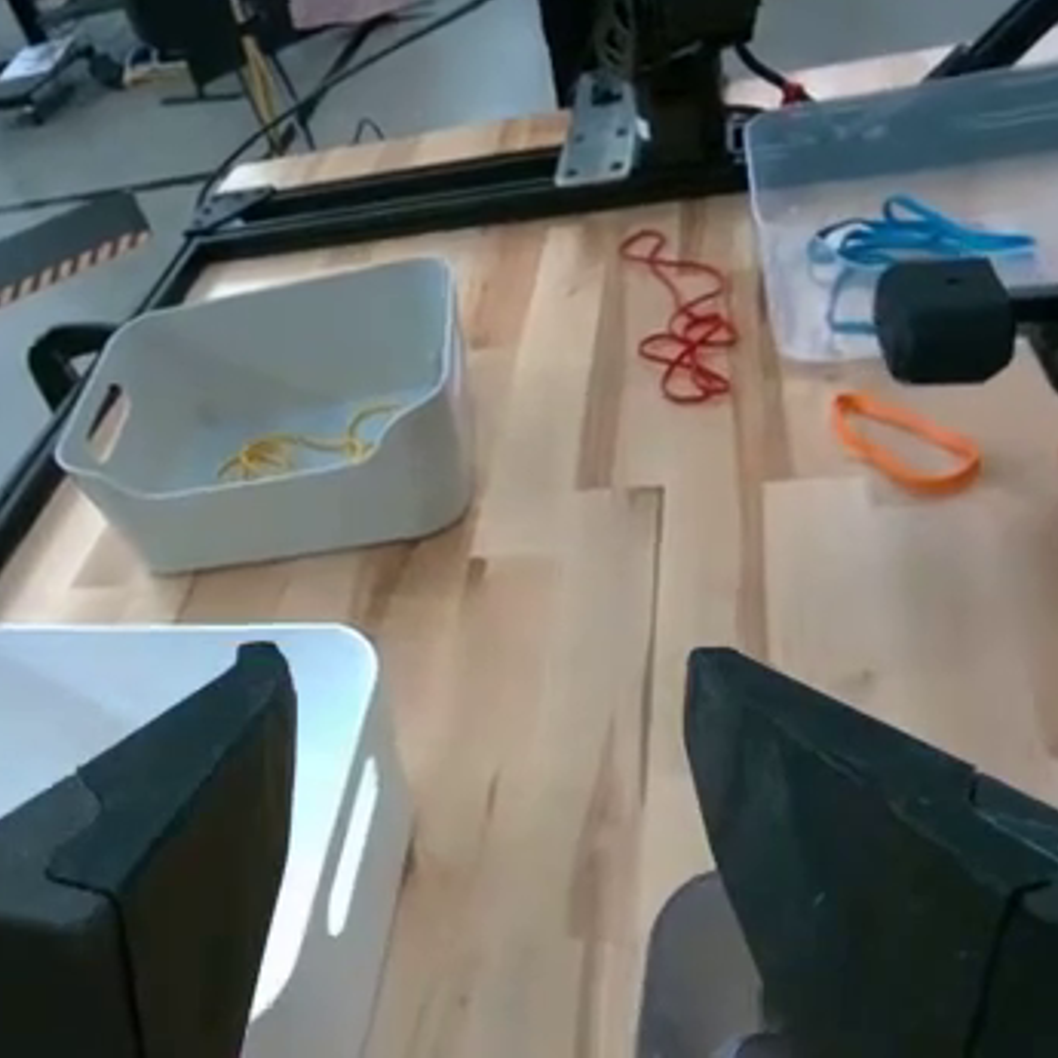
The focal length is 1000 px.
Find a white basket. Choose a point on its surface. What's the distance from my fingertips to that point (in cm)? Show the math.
Where the fingertips would meet: at (496, 689), depth ~ 11.0 cm
White basket: at (268, 363), depth ~ 57.3 cm
Forward = object depth - fingertip depth = 57.3 - 11.0 = 46.3 cm
Right of the fingertips ~ -8.8 cm
Down from the fingertips ~ -10.7 cm
Total distance = sqrt(forward**2 + right**2 + down**2) = sqrt(46.3**2 + (-8.8)**2 + (-10.7)**2) = 48.3 cm
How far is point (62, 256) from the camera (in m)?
3.132
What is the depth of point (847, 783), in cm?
7.4
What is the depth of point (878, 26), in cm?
259.9
